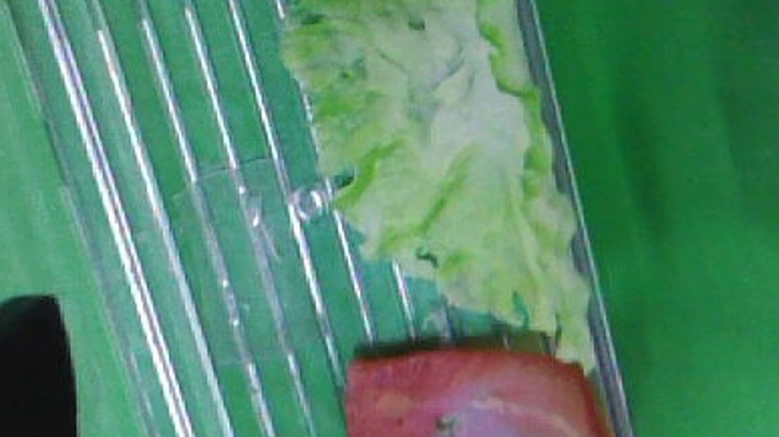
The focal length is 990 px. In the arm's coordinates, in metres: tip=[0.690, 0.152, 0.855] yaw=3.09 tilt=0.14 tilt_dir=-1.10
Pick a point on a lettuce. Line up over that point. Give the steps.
Lettuce: pixel (425, 113)
Going straight down, the gripper lands at: (497, 113)
Offset right in the image ≈ -0.018 m
Offset up in the image ≈ -0.001 m
Image right, in the arm's axes = (cos(yaw), sin(yaw)) = (cos(3.09), sin(3.09)) = (-0.999, 0.052)
Image up, in the arm's axes = (-sin(yaw), cos(yaw)) = (-0.052, -0.999)
Move = offset right · image right + offset up · image up = -0.018 · (-0.999, 0.052) + (-0.001) · (-0.052, -0.999) = (0.018, 0.000) m
New position = tip + move = (0.690, 0.152) + (0.018, 0.000) = (0.708, 0.152) m
Length of the move = √(0.018² + 0.000²) = 0.018 m
Lined up before the move (within 0.02 m)? 0.018 < 0.02, so yes
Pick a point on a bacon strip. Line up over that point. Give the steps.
Bacon strip: pixel (496, 433)
Going straight down, the gripper lands at: (497, 113)
Offset right in the image ≈ 0.001 m
Offset up in the image ≈ -0.081 m
Image right, in the arm's axes = (cos(yaw), sin(yaw)) = (cos(3.09), sin(3.09)) = (-0.999, 0.052)
Image up, in the arm's axes = (-sin(yaw), cos(yaw)) = (-0.052, -0.999)
Move = offset right · image right + offset up · image up = 0.001 · (-0.999, 0.052) + (-0.081) · (-0.052, -0.999) = (0.003, 0.081) m
New position = tip + move = (0.690, 0.152) + (0.003, 0.081) = (0.693, 0.233) m
Length of the move = √(0.003² + 0.081²) = 0.081 m
Lined up before the move (within 0.02 m)? 0.081 ≥ 0.02, so no
